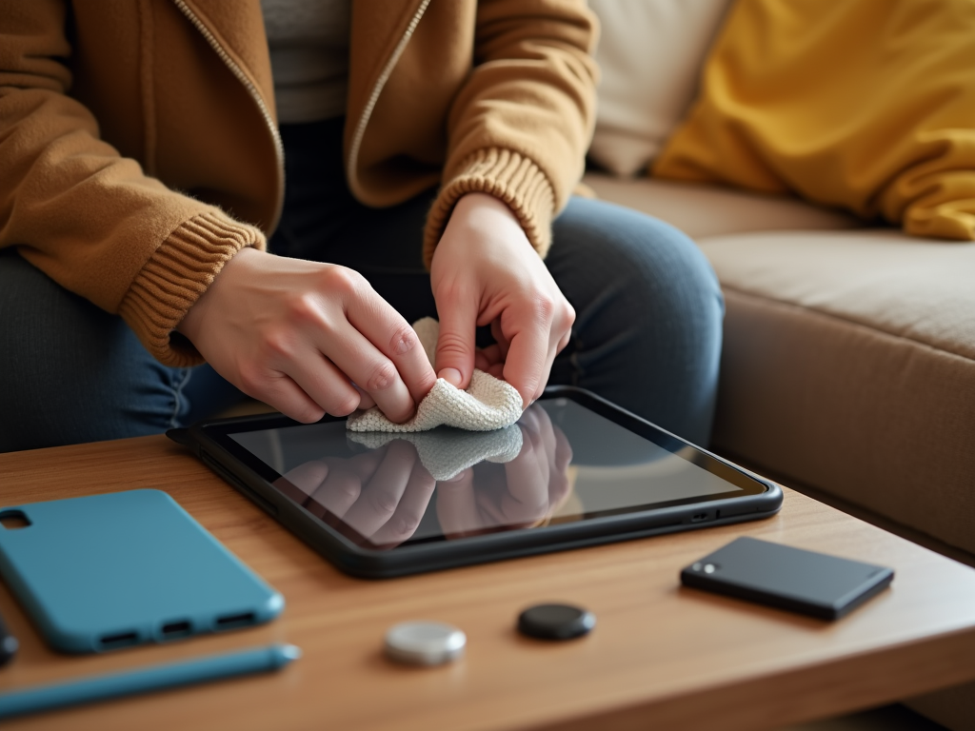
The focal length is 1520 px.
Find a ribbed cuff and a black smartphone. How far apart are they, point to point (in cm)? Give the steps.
Ribbed cuff: pixel (181, 281), depth ≈ 86.5 cm
Black smartphone: pixel (787, 577), depth ≈ 68.8 cm
Difference across the image ≈ 34.2 cm
Depth difference = 86.5 - 68.8 = 17.7 cm
Total distance = √(difference across the image² + depth difference²) = √(34.2² + 17.7²) = 38.5 cm
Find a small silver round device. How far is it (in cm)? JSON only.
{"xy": [424, 643], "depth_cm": 62.6}
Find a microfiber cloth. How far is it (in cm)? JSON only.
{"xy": [451, 448], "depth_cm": 83.0}
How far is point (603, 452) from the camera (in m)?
0.832
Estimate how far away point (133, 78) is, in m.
1.033
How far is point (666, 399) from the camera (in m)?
1.071
